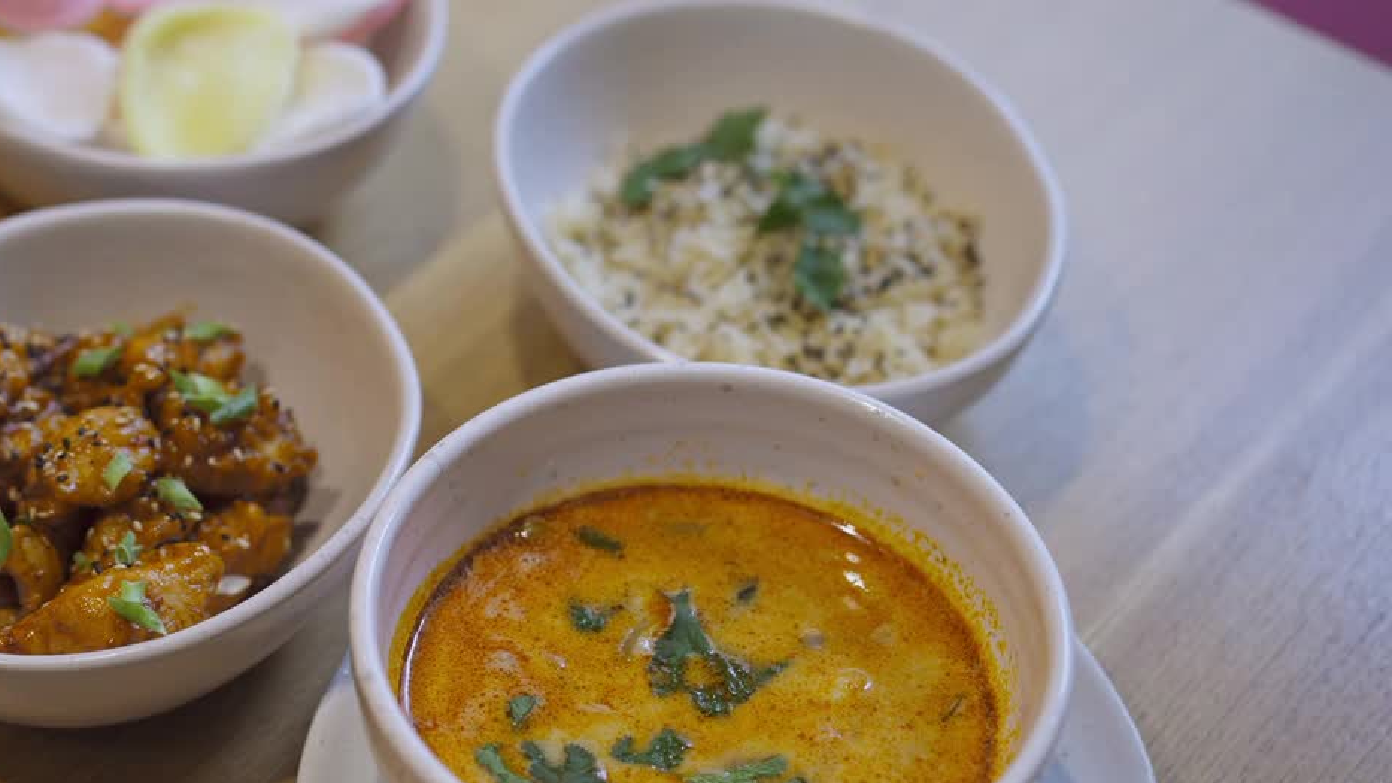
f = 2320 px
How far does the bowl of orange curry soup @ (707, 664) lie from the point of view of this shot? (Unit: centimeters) 51.2
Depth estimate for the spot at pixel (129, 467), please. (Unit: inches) 21.9
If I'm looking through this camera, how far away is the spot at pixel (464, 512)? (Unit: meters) 0.525
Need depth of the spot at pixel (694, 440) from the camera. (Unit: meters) 0.536
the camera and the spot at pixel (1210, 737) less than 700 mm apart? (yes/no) Yes.
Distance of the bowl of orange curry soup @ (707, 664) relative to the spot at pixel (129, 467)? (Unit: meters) 0.148
